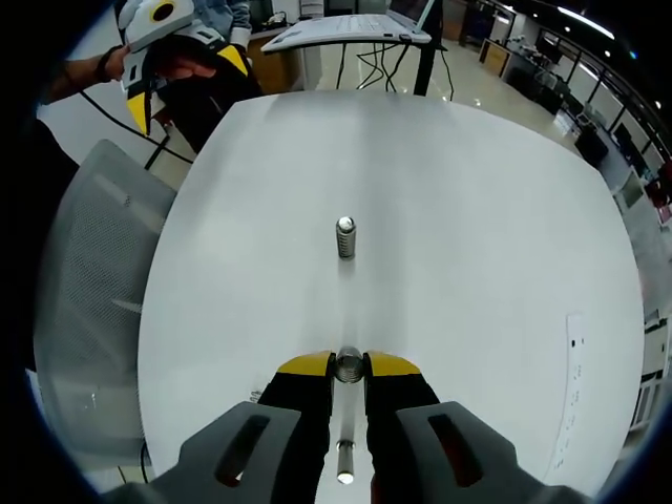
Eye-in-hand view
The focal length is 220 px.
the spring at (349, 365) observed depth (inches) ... 4.3
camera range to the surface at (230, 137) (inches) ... 11.9
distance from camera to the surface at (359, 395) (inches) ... 6.5
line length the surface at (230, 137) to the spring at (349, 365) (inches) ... 14.9
